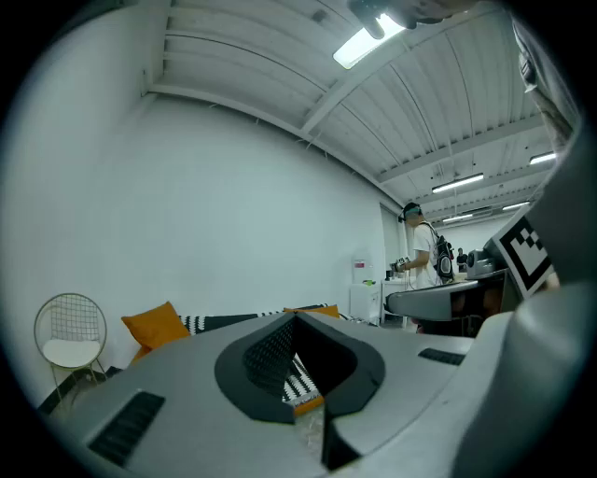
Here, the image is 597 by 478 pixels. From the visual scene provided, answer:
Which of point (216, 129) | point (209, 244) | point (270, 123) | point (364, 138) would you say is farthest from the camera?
point (364, 138)

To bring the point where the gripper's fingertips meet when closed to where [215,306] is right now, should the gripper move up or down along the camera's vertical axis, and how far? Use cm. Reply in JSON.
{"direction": "down", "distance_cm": 47.2}

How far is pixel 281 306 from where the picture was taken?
4.074 feet

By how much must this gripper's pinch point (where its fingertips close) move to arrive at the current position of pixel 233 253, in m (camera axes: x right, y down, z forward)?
(-0.552, 0.064, 0.988)

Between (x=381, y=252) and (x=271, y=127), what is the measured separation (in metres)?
2.725

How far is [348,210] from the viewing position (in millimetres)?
2056

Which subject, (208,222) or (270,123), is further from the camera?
(270,123)

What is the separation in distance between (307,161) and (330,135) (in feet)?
1.877

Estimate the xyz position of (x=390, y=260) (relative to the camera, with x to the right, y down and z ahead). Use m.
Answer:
(2.201, 0.504, 3.054)

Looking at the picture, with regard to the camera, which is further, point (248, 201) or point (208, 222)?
point (248, 201)

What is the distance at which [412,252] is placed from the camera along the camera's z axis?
155.73 inches

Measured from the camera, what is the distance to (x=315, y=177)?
70.31 inches

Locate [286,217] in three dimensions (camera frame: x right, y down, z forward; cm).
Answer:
(-13.2, -23.0, 144.0)

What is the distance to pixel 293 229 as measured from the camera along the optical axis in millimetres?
1458

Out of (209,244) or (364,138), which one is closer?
(209,244)

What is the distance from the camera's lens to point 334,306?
1278 millimetres

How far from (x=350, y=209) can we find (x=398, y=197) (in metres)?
2.192

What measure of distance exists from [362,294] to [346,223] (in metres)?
0.993

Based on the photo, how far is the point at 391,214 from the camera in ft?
11.626

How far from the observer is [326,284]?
62.46 inches

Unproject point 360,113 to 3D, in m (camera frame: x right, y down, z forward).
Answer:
(0.768, -1.588, 1.339)

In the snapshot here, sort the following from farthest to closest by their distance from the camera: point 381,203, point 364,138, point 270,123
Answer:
point 381,203 > point 364,138 > point 270,123

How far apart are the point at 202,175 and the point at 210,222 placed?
0.438m

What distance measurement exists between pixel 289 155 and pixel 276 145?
20.4 centimetres

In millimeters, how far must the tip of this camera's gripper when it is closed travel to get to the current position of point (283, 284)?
1252

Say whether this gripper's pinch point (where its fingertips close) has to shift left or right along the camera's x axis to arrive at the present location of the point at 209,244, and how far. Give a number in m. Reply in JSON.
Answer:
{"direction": "left", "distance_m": 0.720}

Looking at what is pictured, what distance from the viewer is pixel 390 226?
11.001 feet
